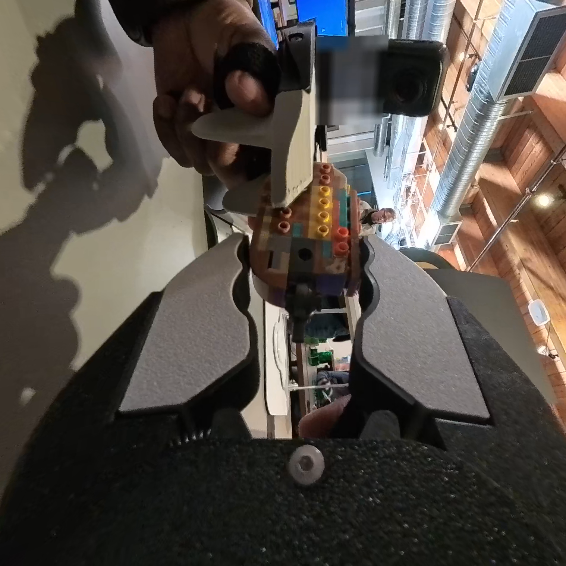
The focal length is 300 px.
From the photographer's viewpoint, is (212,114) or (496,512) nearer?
(496,512)

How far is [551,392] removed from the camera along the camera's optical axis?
623 millimetres

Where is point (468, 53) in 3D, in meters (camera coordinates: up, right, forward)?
(3.245, 2.613, 3.698)

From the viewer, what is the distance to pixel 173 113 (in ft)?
0.618

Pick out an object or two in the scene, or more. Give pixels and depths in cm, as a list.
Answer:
- lit blue monitor (323, 5): 420.0 cm

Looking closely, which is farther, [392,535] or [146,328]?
[146,328]

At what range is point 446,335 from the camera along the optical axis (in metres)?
0.078

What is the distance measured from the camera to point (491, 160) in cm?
375.4

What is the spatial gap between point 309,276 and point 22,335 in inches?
4.76

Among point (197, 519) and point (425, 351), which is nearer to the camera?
point (197, 519)

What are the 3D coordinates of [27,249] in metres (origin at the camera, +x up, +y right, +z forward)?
(0.016, -0.110, 0.140)

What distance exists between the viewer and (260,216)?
12.6cm

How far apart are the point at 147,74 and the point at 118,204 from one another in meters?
0.134

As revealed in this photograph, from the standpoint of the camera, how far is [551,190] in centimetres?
300.1

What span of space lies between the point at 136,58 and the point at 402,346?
0.289 meters

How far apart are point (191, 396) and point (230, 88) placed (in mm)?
132

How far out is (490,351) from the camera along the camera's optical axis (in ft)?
0.241

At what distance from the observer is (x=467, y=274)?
0.675m
